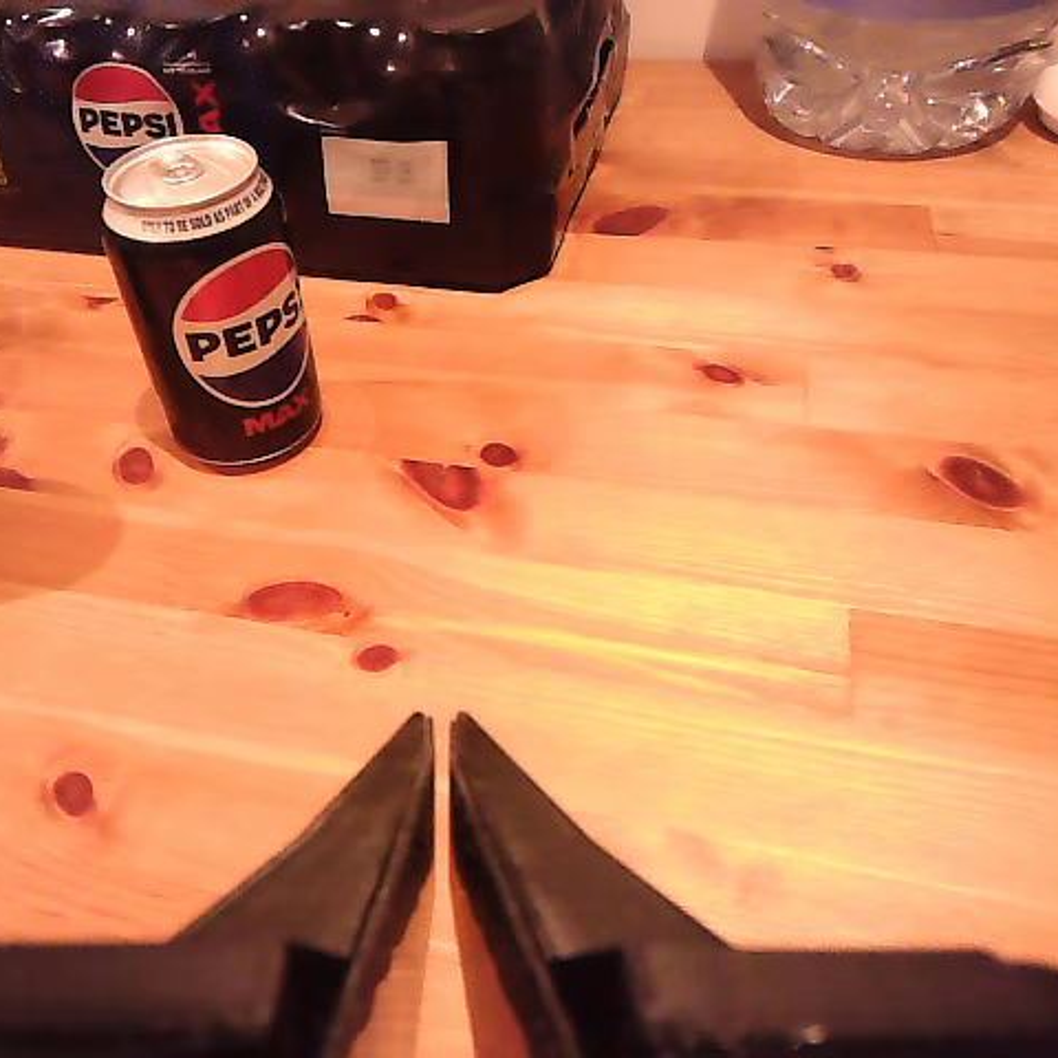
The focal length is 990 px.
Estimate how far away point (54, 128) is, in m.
0.492
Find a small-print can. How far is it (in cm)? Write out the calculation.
Location: (197, 232)
Edges: (163, 142), (277, 462)
Size in pixels = sqrt((277 - 163)**2 + (462 - 142)**2) = 340 px
Actual size ~ 12.3 cm
Distance = focal length * actual size / size in pixels = 990 * 12.3 / 340 = 35.8 cm
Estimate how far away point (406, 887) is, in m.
0.103
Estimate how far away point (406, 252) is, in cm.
47.8
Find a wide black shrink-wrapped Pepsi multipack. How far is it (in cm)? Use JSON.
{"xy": [426, 133], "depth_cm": 43.5}
